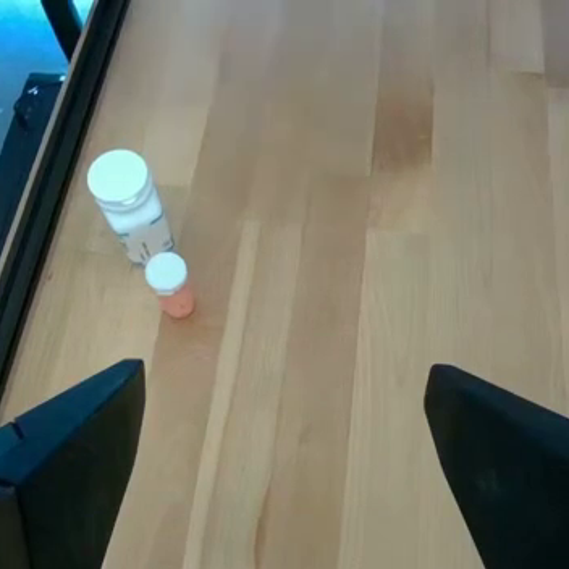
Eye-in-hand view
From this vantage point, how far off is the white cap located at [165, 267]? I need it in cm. It's 32.9cm away.
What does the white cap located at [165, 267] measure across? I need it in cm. I'd estimate 2.5cm.
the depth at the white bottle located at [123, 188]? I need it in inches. Around 12.9in.
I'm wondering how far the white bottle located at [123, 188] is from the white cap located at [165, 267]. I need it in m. approx 0.056m
